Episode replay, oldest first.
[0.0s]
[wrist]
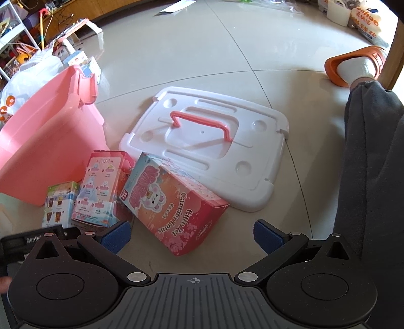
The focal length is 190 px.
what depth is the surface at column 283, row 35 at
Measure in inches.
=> 18.5
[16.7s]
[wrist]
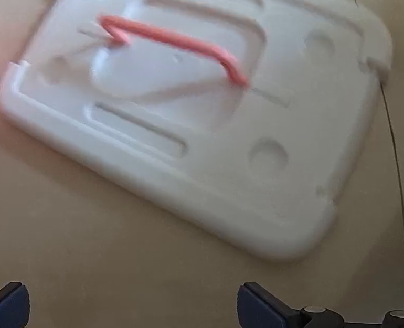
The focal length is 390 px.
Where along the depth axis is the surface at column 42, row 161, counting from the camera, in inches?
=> 11.2
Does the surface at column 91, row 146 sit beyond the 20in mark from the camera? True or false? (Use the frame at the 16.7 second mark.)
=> false
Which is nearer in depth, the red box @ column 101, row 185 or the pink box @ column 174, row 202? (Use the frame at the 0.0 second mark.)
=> pink box
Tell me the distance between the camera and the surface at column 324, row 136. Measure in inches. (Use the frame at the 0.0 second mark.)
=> 11.3
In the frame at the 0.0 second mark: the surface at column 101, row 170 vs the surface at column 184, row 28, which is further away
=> surface at column 184, row 28
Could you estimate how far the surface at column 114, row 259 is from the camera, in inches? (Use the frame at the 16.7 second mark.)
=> 10.0
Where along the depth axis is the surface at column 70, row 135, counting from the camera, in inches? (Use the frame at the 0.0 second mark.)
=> 9.2
